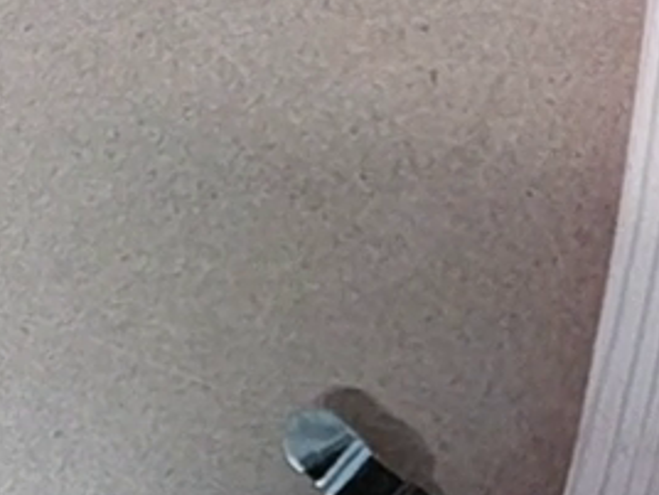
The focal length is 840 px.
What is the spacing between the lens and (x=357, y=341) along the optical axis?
0.105 m

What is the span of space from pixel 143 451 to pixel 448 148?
0.193ft

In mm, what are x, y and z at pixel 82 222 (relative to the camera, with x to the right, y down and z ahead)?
(-37, -4, 125)

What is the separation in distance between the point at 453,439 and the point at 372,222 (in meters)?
0.029

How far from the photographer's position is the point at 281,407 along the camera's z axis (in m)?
0.107

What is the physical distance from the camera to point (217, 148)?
11.8cm

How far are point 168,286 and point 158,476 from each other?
2.7cm

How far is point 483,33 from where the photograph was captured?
106 mm

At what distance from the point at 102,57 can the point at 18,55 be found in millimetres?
19

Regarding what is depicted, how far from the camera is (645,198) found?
0.092 metres

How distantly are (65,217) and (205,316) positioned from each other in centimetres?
3.1

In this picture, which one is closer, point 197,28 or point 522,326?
point 522,326

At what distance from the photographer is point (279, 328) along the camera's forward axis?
109 millimetres

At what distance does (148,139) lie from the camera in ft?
0.402

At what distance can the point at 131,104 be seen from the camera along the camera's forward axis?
0.125 metres

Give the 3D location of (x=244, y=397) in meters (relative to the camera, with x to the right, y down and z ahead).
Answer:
(-0.011, 0.020, 0.110)

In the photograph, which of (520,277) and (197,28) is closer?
(520,277)

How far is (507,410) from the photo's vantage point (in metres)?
0.097

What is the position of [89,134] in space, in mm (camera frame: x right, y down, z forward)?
(-37, -18, 127)

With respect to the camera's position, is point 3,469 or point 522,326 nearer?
point 522,326

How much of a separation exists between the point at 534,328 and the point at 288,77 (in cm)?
4.8
